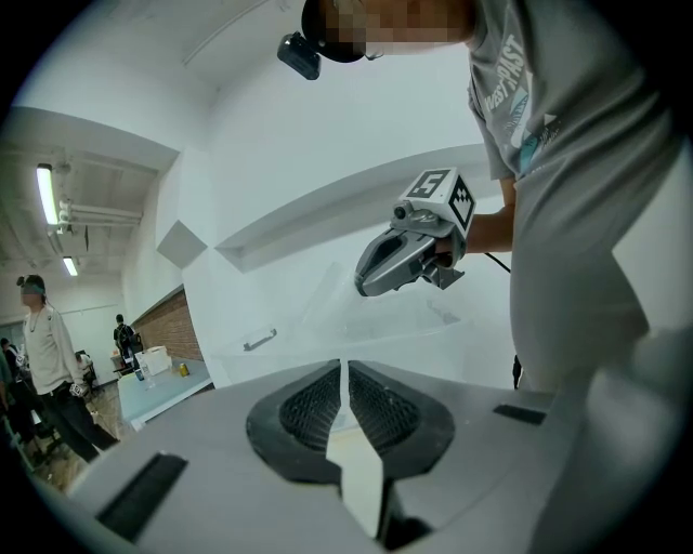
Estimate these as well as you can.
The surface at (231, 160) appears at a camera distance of 63.2 cm.
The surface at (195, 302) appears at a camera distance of 78.0 cm.
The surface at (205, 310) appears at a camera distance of 75.6 cm.
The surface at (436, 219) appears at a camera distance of 17.2 cm.
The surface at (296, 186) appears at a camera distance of 53.2 cm.
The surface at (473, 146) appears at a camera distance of 36.3 cm.
